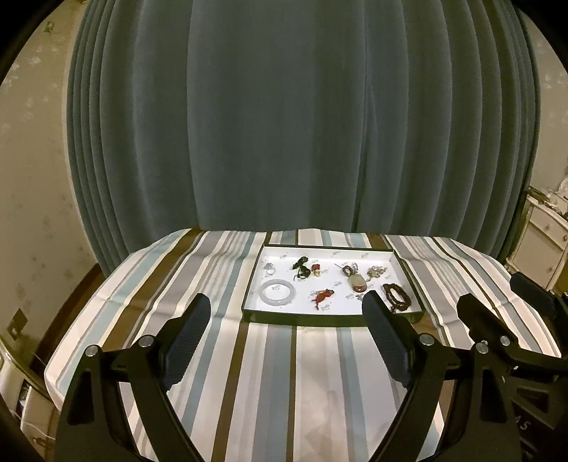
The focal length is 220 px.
camera to point column 150, row 191 distance pls
A rough figure will do. Answer in a sentence. The estimated depth of point column 150, row 191 from the camera is 80cm.
Estimate depth: point column 321, row 312. A rough figure will do. Answer in a sentence. The z-distance from the camera to point column 321, row 312 is 38cm.
Give the depth of point column 289, row 395 relative to the camera. A rough figure will do. Answer in a sentence. The distance from the camera to point column 289, row 395 is 24cm.
